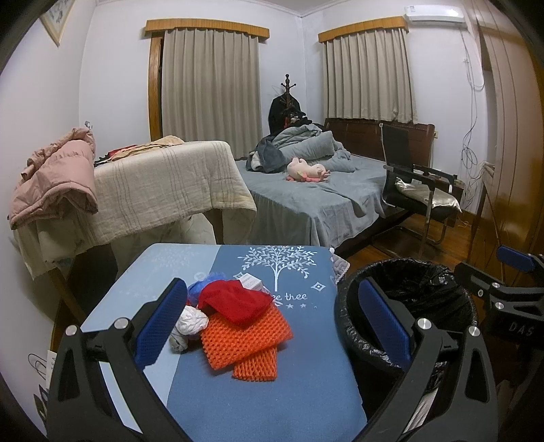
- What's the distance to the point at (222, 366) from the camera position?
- 25.4 centimeters.
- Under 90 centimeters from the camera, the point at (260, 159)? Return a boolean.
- False
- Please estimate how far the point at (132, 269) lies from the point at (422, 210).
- 149.8 centimeters.
